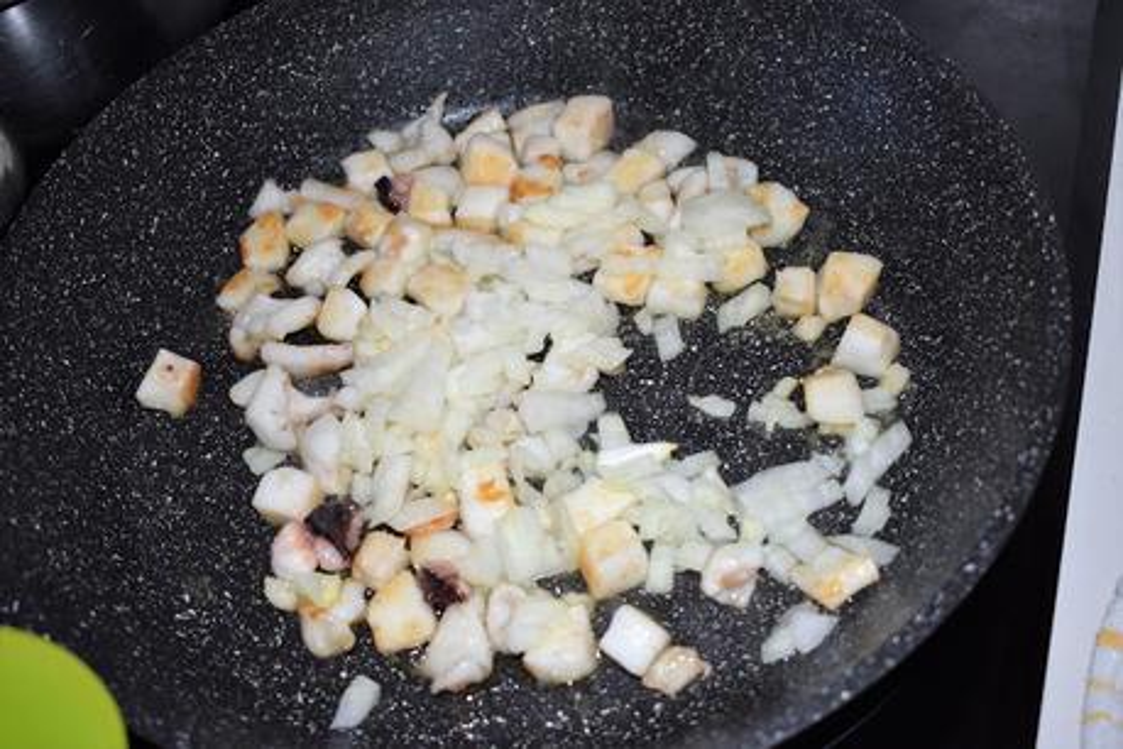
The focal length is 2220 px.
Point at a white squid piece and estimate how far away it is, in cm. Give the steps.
Pixel: (309, 358)
Edge pixels: (263, 356), (353, 358)
Span in the image = √((353 − 263)² + (358 − 356)²) = 90 px
True span ≈ 2.4 cm
Depth = focal length × true span ÷ span in the image = 2220 × 2.4 ÷ 90 = 59.2 cm
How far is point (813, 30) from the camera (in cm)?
61.5
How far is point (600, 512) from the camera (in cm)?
54.3
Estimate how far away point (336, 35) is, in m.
0.64
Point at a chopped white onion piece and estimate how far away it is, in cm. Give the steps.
Pixel: (877, 461)
Edge pixels: (847, 498), (906, 427)
Span in the image = √((906 − 847)² + (498 − 427)²) = 92 px
True span ≈ 2.3 cm
Depth = focal length × true span ÷ span in the image = 2220 × 2.3 ÷ 92 = 55.5 cm
